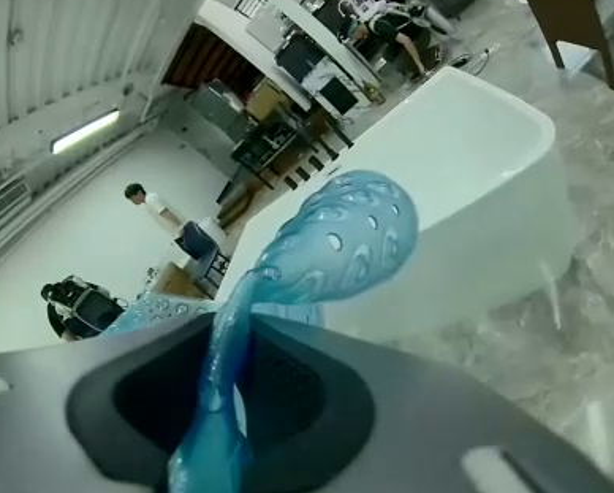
- Which is more close to camera, the spot at pixel (84, 72) or the spot at pixel (163, 40)? Tell me briefly.
- The spot at pixel (84, 72), it seems.
- what is distance between the spot at pixel (290, 141) and the spot at pixel (435, 64)
Tell me briefly.
- About 2.46 metres apart.
- what is distance between the spot at pixel (84, 72) and the spot at pixel (304, 157)
Tell me briefly.
- Just about 3.81 metres.
- Find the distance between the spot at pixel (154, 99) and the spot at pixel (78, 176). Tell me briefly.
- approx 2.53 metres
- Tell me the distance between the camera and the spot at pixel (304, 157). Tell me briefly.
- Maybe 4.20 metres.
- Find the distance between the spot at pixel (154, 99) and the camera. Tell me briefly.
- Depth: 3.88 metres.
- How much extra depth does the spot at pixel (290, 141) have over the spot at pixel (435, 64)? Tell me briefly.
- That's about 1.52 metres.
